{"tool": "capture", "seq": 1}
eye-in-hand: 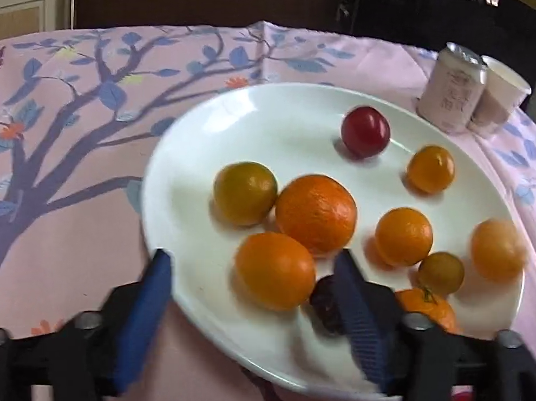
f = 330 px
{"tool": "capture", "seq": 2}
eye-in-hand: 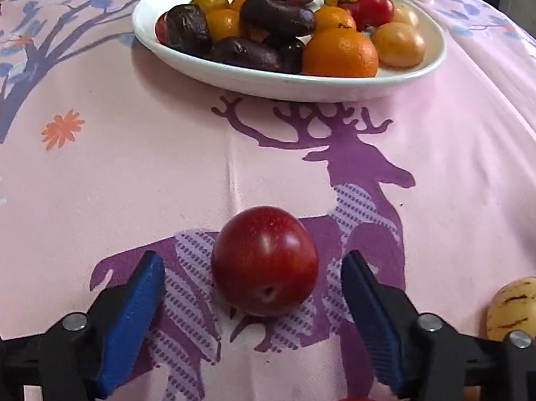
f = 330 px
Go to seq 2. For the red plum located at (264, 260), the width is 3.7 cm.
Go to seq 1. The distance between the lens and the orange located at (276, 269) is 14.2 cm.
